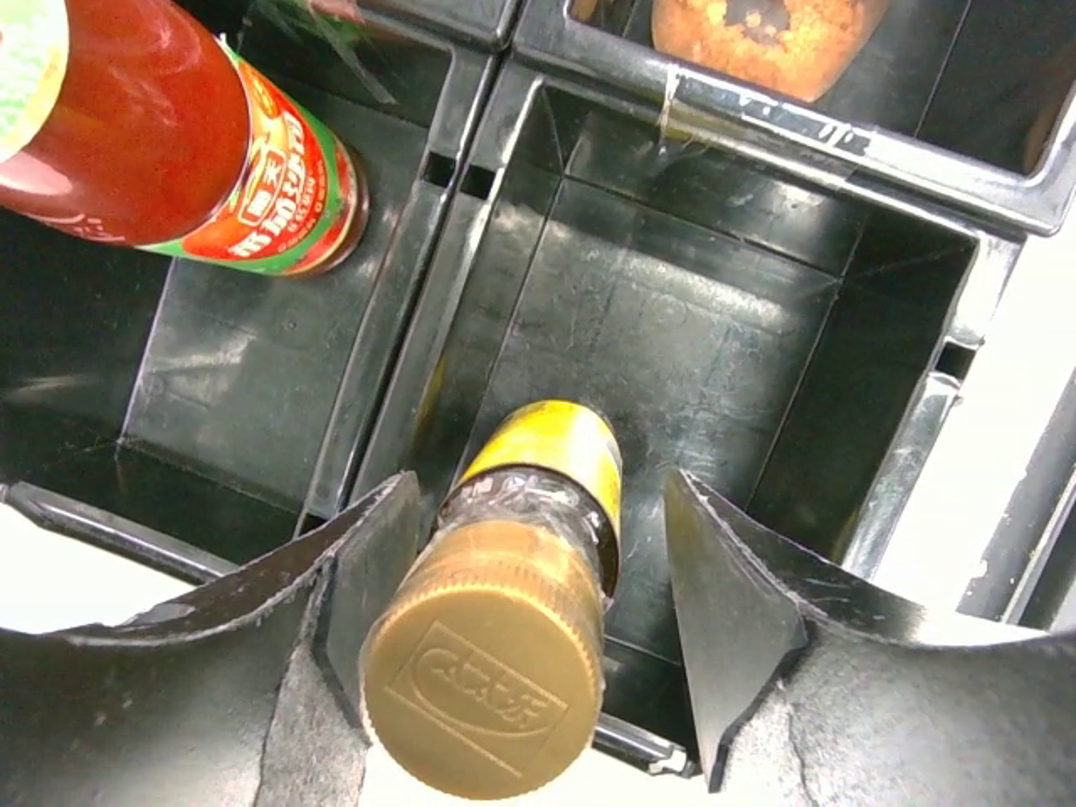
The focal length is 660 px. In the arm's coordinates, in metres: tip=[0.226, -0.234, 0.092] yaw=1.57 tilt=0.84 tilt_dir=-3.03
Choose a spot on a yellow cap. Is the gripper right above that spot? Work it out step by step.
Yellow cap: at (483, 654)
Spot straight below the gripper: (540, 488)
Error right in the picture ≈ 0.003 m
Error up in the picture ≈ -0.007 m
Picture right, in the arm's axes = (cos(yaw), sin(yaw)) = (cos(1.57), sin(1.57)) = (0.001, 1.000)
Picture up, in the arm's axes = (-sin(yaw), cos(yaw)) = (-1.000, 0.001)
Move = error right * picture right + error up * picture up = 0.003 * (0.001, 1.000) + (-0.007) * (-1.000, 0.001) = (0.007, 0.003) m
Goal = tip + move = (0.226, -0.234) + (0.007, 0.003) = (0.233, -0.231) m
Distance to move = sqrt(0.007^2 + 0.003^2) = 0.008 m
Lined up (within 0.02 m)? 0.008 < 0.02, so yes
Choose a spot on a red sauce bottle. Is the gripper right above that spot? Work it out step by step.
Red sauce bottle: at (147, 142)
Spot straight below the gripper: (540, 488)
Error right in the picture ≈ -0.069 m
Error up in the picture ≈ 0.069 m
Picture right, in the arm's axes = (cos(yaw), sin(yaw)) = (cos(1.57), sin(1.57)) = (0.001, 1.000)
Picture up, in the arm's axes = (-sin(yaw), cos(yaw)) = (-1.000, 0.001)
Move = error right * picture right + error up * picture up = -0.069 * (0.001, 1.000) + 0.069 * (-1.000, 0.001) = (-0.069, -0.069) m
Goal = tip + move = (0.226, -0.234) + (-0.069, -0.069) = (0.157, -0.303) m
Distance to move = sqrt((-0.069)^2 + (-0.069)^2) = 0.098 m
Lined up (within 0.02 m)? 0.098 >= 0.02, so no
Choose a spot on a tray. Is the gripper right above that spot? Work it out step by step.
Tray: at (770, 332)
Spot straight below the gripper: (540, 488)
Error right in the picture ≈ 0.066 m
Error up in the picture ≈ 0.039 m
Picture right, in the arm's axes = (cos(yaw), sin(yaw)) = (cos(1.57), sin(1.57)) = (0.001, 1.000)
Picture up, in the arm's axes = (-sin(yaw), cos(yaw)) = (-1.000, 0.001)
Move = error right * picture right + error up * picture up = 0.066 * (0.001, 1.000) + 0.039 * (-1.000, 0.001) = (-0.039, 0.066) m
Goal = tip + move = (0.226, -0.234) + (-0.039, 0.066) = (0.187, -0.168) m
Distance to move = sqrt((-0.039)^2 + 0.066^2) = 0.077 m
Lined up (within 0.02 m)? 0.077 >= 0.02, so no
